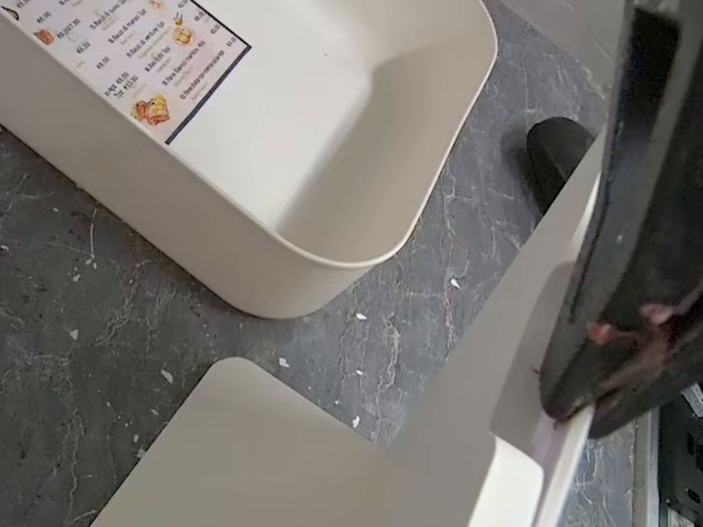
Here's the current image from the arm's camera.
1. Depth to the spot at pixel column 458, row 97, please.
0.407 meters
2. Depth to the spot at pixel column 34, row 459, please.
0.257 meters
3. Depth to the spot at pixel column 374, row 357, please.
0.371 meters
